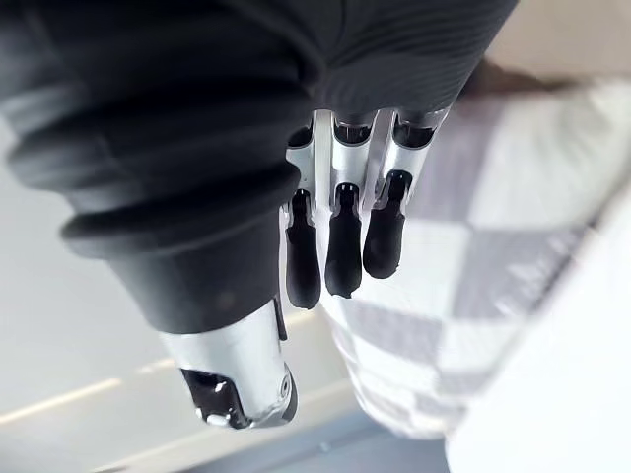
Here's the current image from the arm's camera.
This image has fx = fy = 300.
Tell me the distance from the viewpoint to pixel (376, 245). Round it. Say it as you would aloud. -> fourteen centimetres
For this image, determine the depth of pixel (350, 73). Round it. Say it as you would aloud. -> eight centimetres
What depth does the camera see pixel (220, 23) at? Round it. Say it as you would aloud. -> four centimetres
